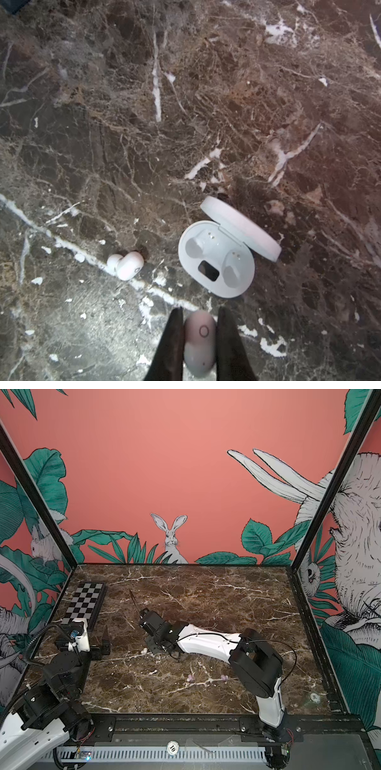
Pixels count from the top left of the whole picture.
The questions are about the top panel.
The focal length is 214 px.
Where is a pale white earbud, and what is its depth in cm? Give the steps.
Position in the image: (200, 343)
Opposite edges: (184, 343), (215, 344)
Size in the image = √((215 − 184)² + (344 − 343)²) = 31 px
Real size ≈ 1.0 cm
Distance from the camera = focal length × real size ÷ size in the image = 214 × 1.0 ÷ 31 = 6.9 cm
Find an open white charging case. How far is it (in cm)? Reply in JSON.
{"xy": [216, 260], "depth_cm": 15.6}
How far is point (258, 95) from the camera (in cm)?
19.7
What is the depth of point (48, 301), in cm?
16.8
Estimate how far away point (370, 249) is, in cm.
17.7
